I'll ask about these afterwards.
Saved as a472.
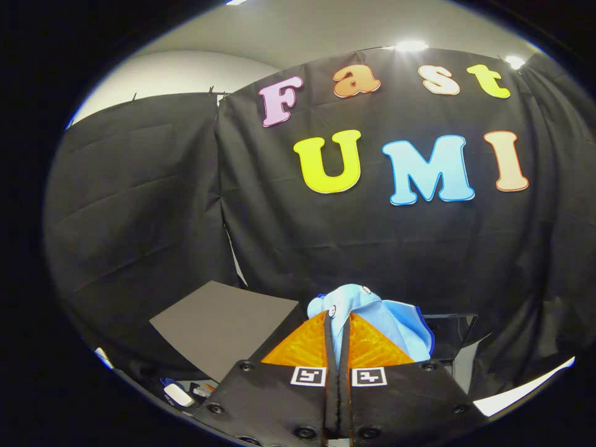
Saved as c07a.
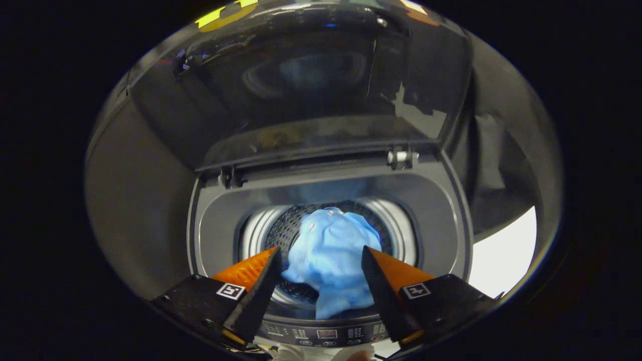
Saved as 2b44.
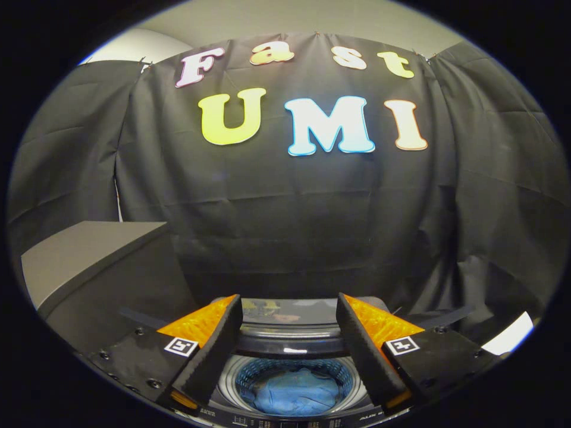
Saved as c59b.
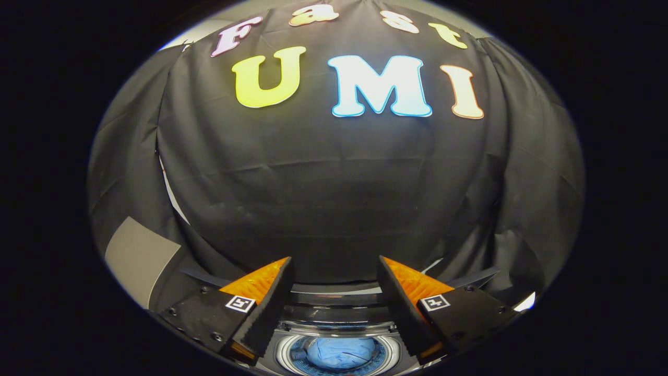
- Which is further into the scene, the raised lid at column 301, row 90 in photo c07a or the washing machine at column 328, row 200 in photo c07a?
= washing machine
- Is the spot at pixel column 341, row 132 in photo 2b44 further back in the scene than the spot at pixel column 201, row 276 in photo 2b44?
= no
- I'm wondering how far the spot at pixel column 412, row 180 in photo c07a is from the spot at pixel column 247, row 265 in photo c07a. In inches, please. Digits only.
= 8.2
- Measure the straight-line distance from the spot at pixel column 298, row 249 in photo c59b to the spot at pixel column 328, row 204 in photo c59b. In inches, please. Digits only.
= 13.7
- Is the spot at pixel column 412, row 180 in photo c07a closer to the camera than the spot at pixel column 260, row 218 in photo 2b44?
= yes
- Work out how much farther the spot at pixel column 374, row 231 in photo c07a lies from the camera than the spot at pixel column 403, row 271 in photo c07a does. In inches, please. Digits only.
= 5.2
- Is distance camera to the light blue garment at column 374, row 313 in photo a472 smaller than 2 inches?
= no
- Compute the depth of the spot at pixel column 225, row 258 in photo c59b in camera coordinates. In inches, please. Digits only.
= 32.9
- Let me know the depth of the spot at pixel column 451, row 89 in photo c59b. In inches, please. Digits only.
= 16.4
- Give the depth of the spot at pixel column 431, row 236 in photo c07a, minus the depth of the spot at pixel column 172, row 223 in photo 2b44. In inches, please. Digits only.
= -25.5
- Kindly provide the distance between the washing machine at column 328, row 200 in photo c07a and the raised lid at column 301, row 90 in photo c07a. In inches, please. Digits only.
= 6.8
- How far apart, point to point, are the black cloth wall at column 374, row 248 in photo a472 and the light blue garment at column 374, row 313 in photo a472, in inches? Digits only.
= 31.0
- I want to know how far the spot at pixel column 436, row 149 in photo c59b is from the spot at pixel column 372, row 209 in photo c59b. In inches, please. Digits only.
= 15.1
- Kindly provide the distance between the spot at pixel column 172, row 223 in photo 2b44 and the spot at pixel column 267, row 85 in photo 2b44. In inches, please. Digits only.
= 33.9
